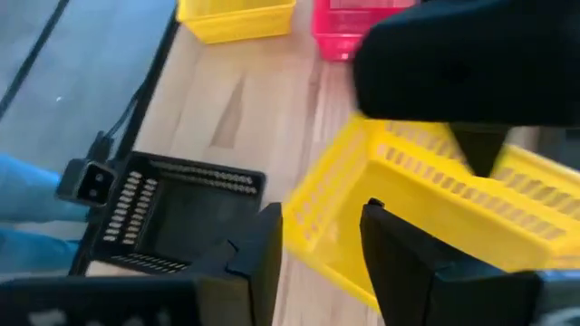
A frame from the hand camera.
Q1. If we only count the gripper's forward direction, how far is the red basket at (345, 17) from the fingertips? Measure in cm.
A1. 35 cm forward.

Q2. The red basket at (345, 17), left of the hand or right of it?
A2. Right, I think.

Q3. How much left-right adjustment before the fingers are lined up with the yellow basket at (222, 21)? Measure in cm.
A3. 11 cm to the left, more or less.

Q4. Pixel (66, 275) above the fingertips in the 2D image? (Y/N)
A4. N.

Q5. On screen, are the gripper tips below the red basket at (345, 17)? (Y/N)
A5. Y.

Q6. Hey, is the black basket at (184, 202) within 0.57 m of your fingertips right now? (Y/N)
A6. Y

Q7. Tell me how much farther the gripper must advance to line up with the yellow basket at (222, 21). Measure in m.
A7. Around 0.33 m to go.

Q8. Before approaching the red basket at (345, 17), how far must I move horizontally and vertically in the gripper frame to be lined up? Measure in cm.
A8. In the end effector's frame, pointing the fingers straight at the red basket at (345, 17) calls for a shift of 6 cm to the right and 10 cm up.

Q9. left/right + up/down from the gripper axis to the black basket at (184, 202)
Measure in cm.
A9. Shift 14 cm to the left and 11 cm down.

